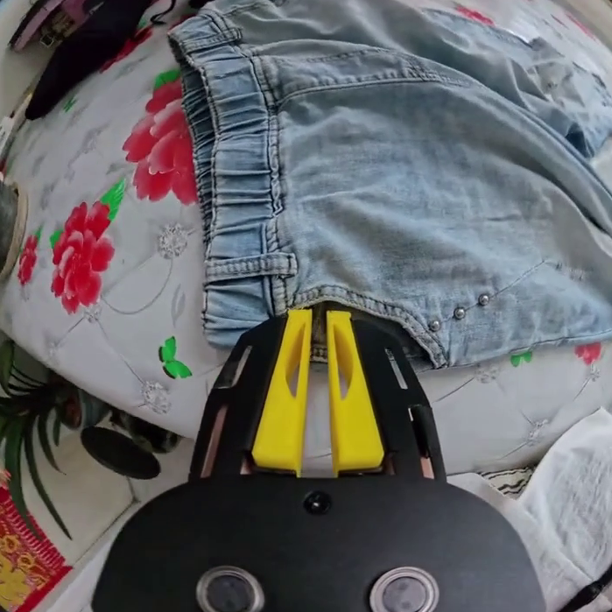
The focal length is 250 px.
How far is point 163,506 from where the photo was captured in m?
0.042

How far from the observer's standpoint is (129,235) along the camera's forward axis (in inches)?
7.35

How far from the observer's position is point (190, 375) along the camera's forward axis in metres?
0.175

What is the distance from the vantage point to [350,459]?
6.0 cm

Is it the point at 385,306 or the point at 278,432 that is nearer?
the point at 278,432

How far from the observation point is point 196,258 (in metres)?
0.178

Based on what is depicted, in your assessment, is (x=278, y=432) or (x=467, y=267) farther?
(x=467, y=267)

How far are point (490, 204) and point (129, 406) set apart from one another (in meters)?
0.361

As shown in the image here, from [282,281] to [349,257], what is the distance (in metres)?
0.046

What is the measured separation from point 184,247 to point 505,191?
0.266 metres

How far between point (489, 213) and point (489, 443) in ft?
0.625

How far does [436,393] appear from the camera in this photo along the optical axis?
0.511ft

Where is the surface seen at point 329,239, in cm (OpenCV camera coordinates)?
(1.5, -4.4, 15.9)

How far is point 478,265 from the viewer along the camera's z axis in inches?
5.81

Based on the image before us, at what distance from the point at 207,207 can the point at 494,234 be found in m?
0.221

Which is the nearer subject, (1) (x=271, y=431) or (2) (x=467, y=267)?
(1) (x=271, y=431)

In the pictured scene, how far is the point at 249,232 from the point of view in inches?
6.46

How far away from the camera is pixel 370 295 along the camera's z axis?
15.5 centimetres

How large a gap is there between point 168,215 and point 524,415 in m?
0.352

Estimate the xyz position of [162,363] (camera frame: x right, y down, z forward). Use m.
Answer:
(-0.117, 0.045, 0.178)

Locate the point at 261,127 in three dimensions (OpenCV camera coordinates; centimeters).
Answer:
(-3.8, -14.3, 16.7)
